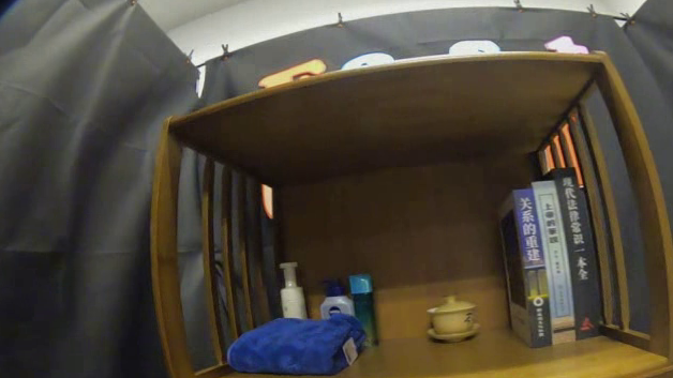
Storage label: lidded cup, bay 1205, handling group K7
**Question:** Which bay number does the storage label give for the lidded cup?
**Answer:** Bay 1205

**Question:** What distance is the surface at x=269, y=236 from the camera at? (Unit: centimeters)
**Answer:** 68.6

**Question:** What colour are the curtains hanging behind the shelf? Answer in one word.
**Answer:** Grey

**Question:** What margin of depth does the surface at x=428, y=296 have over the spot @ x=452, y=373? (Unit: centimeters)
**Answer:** 28.3

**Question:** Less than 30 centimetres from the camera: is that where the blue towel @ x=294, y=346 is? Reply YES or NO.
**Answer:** NO

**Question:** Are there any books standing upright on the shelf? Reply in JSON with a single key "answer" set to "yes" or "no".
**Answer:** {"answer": "yes"}

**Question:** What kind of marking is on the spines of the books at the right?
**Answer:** Chinese characters

